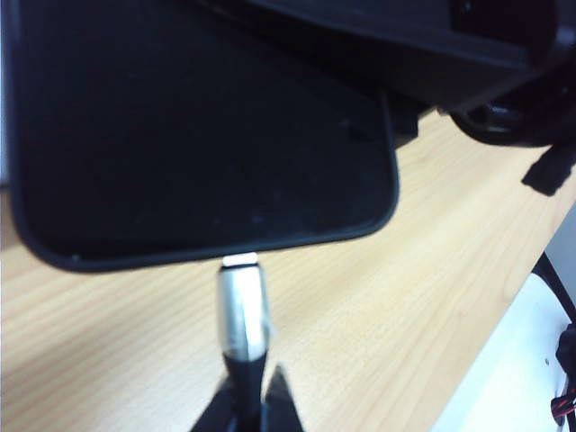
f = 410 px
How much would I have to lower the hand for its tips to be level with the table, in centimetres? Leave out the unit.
7.9
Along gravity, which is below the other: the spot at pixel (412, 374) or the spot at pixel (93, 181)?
spot at pixel (412, 374)
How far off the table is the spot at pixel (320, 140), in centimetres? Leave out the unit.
10.7
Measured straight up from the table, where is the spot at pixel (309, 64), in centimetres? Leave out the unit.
11.0
